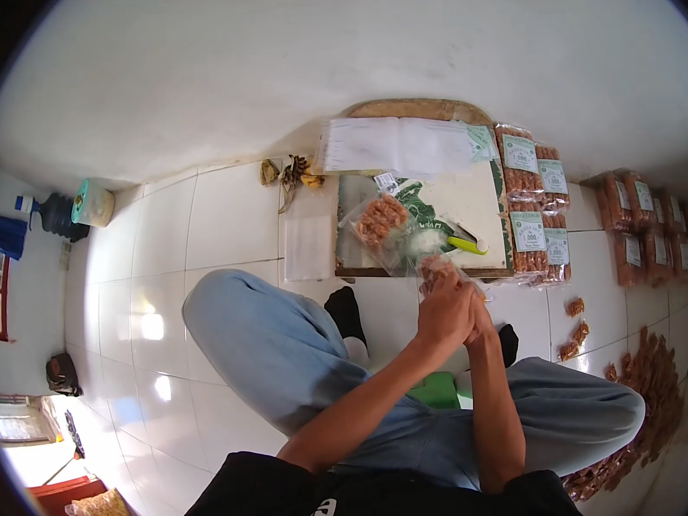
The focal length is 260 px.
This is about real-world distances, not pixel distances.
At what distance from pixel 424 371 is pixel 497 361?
0.145m

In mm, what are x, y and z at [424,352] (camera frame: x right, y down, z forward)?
(105, 125, 321)

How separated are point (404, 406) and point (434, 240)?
0.341 meters

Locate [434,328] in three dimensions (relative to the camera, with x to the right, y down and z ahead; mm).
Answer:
(120, 93, 329)

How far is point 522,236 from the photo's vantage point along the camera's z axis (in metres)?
0.518

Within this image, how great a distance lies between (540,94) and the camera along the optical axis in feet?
1.631

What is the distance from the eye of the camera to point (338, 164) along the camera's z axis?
59.1 centimetres

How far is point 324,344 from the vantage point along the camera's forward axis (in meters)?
0.389

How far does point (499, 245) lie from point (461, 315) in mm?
265

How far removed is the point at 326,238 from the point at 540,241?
58.4 cm

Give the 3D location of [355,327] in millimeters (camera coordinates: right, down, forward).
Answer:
(28, 180, 669)

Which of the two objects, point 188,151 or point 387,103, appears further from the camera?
point 188,151

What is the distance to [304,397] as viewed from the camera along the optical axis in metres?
0.323

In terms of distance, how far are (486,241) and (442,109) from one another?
0.332m

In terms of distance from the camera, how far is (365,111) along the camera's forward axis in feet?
1.860

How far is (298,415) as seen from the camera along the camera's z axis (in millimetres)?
324

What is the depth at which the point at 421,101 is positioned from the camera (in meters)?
0.522

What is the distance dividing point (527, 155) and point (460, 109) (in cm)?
20.7

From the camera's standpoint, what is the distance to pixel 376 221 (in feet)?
1.731

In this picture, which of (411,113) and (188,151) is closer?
(411,113)
